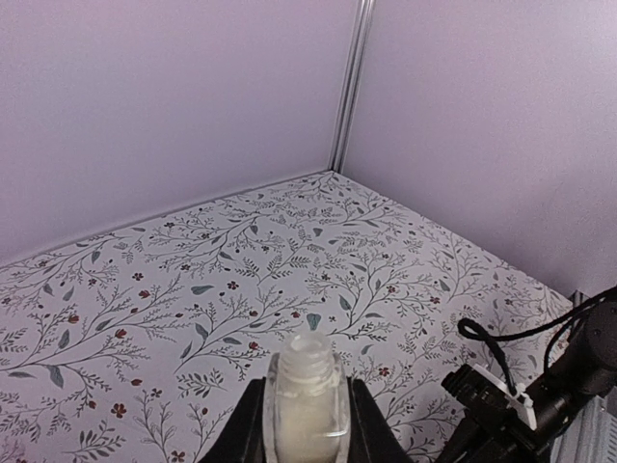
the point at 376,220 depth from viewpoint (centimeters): 69
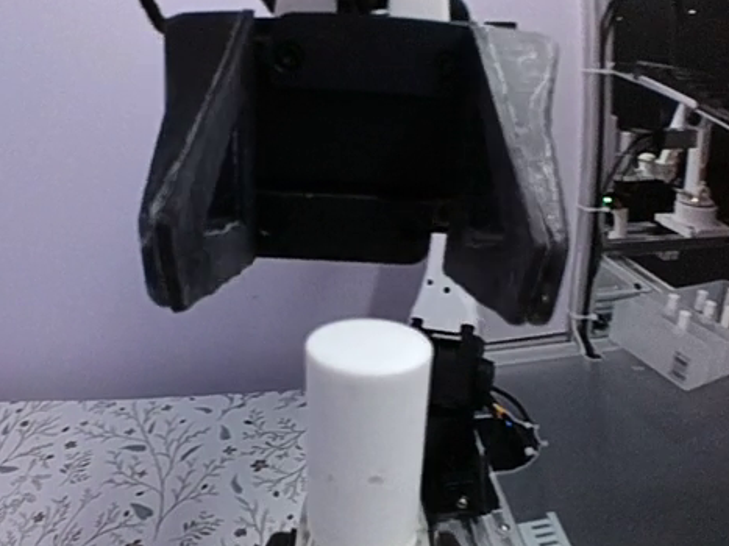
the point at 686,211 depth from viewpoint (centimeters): 112
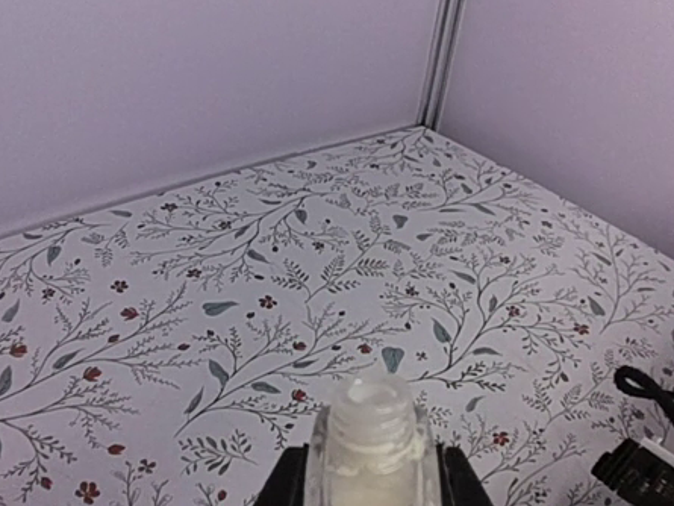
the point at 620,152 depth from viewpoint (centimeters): 69
